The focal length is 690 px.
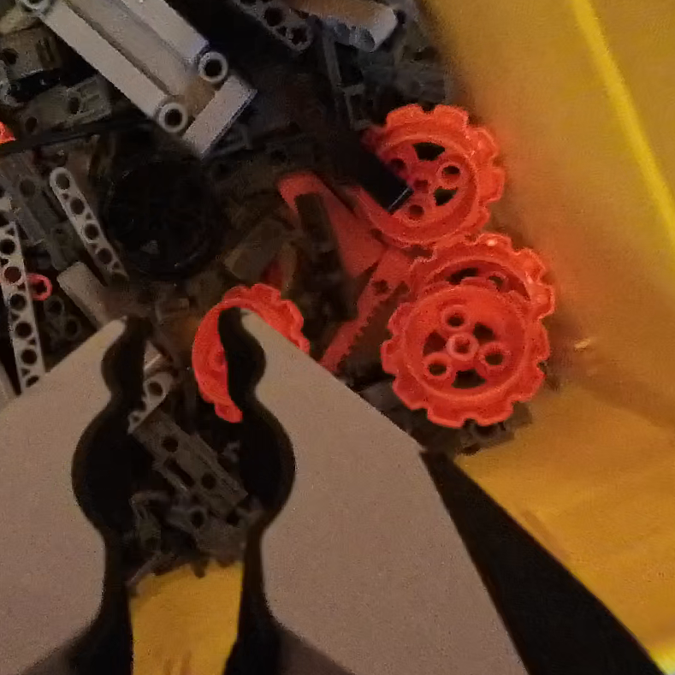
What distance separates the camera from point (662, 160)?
139 millimetres

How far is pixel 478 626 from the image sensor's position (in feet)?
0.245

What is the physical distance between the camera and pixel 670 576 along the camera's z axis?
0.466ft

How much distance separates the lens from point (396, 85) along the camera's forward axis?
7.40 inches

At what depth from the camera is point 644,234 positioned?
154mm

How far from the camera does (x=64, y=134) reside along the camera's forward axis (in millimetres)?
181
